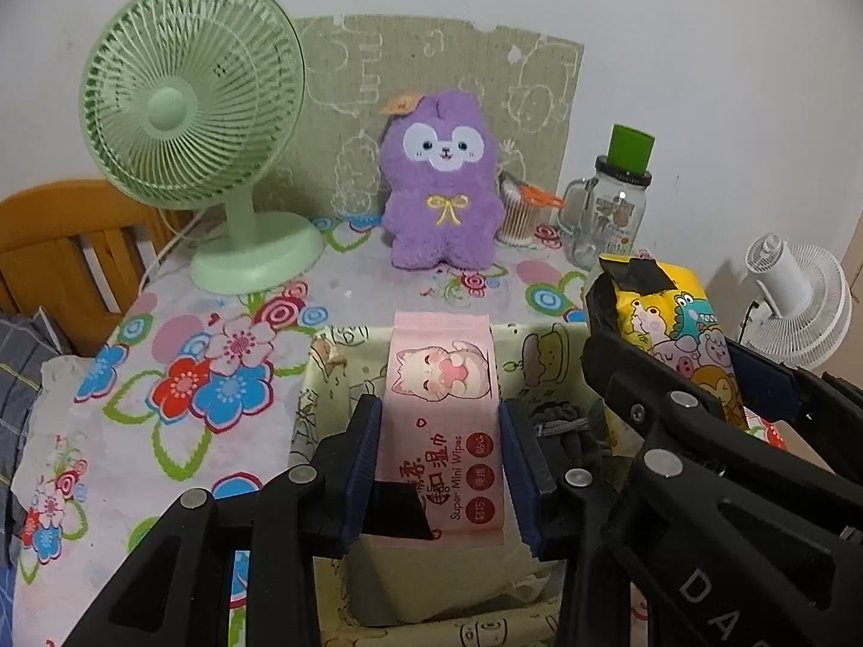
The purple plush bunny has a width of 5 inches.
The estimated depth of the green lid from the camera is 14 inches.
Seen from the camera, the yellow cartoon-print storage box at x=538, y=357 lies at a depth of 8 inches.
